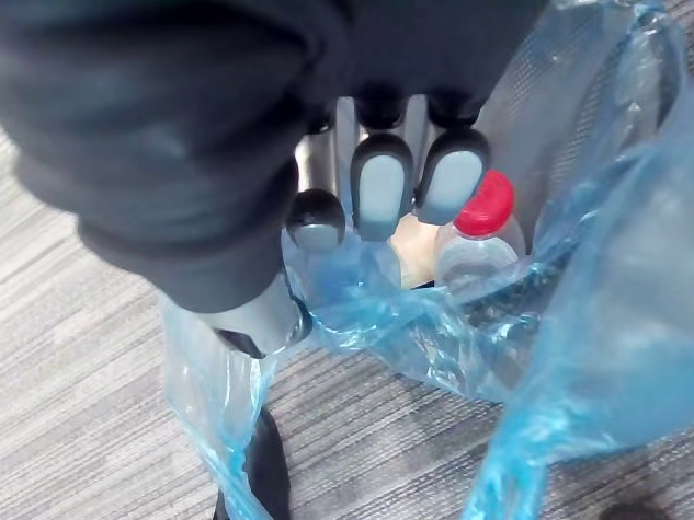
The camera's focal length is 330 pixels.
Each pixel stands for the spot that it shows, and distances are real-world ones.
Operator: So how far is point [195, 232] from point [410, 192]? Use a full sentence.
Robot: As the crow flies, point [195, 232] to point [410, 192] is 6.0 centimetres.
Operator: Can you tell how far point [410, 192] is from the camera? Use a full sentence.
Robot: From the viewpoint of this photo, point [410, 192] is 9.4 centimetres away.
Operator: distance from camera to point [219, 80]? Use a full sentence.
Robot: The distance between the lens and point [219, 80] is 4.2 centimetres.
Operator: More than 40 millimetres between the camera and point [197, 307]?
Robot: Yes
